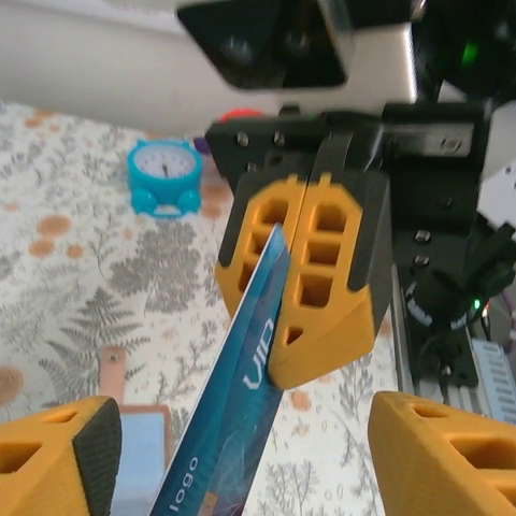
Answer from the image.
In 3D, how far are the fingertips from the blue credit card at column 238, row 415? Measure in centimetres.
It's 1.7 centimetres.

